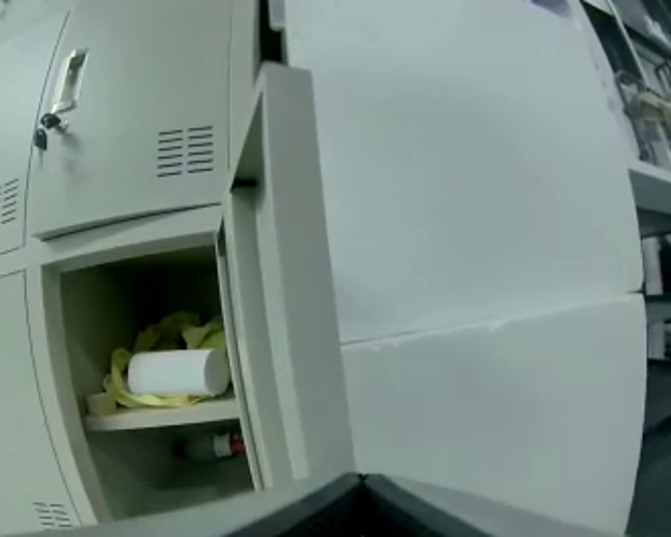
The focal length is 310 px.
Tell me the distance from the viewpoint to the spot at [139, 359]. approx. 0.394 m
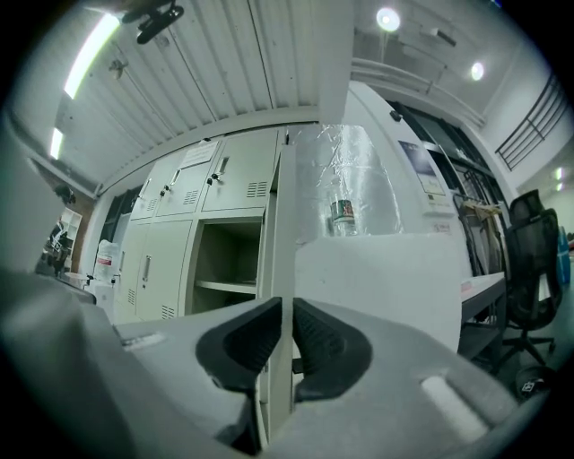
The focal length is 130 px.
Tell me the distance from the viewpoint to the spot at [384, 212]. approx. 0.432 m
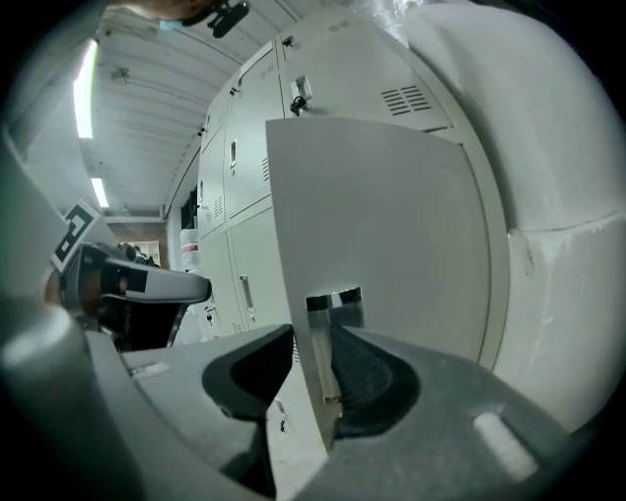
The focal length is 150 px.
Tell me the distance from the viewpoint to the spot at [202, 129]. approx. 0.556 m
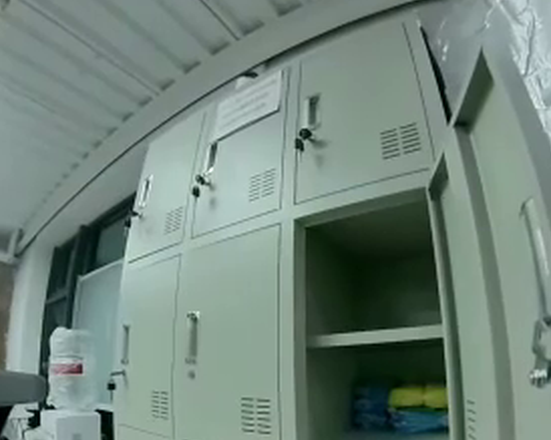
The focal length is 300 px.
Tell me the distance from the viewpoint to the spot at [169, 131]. approx. 1.056 m
